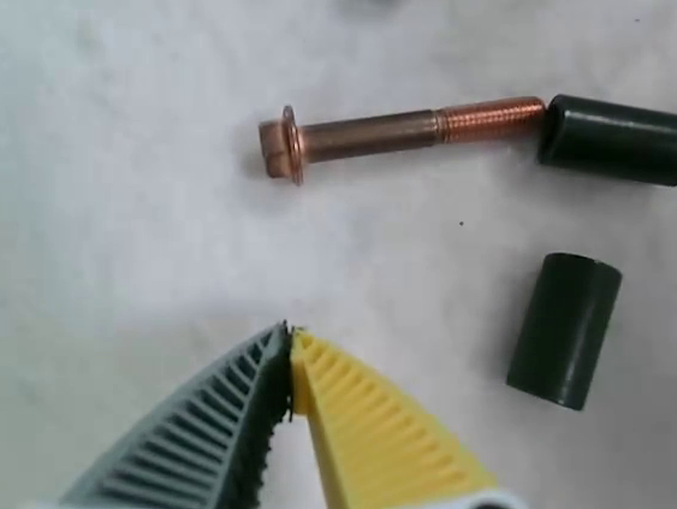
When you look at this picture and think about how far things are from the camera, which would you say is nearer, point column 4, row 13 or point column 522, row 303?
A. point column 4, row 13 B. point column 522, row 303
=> B
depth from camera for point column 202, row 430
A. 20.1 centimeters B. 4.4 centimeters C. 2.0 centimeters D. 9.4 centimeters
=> D
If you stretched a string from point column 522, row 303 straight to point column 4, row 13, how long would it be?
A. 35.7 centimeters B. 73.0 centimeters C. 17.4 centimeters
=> C
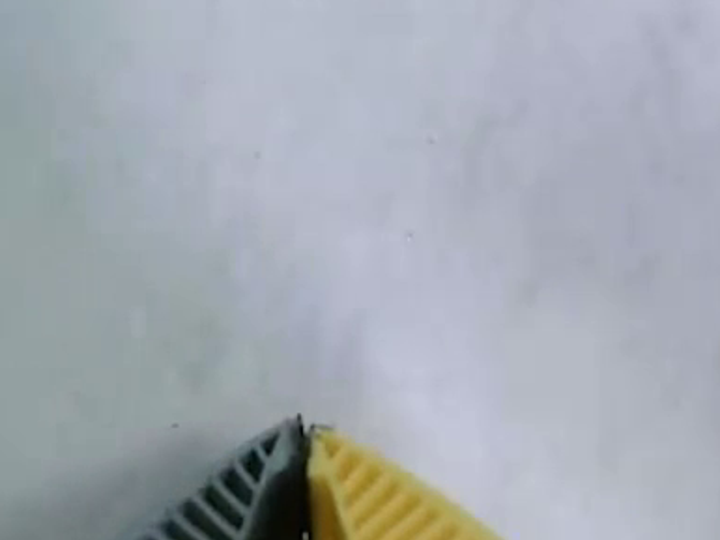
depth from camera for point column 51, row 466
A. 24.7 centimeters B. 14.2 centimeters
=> B
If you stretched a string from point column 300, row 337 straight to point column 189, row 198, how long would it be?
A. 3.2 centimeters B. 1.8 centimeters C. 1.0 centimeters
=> A
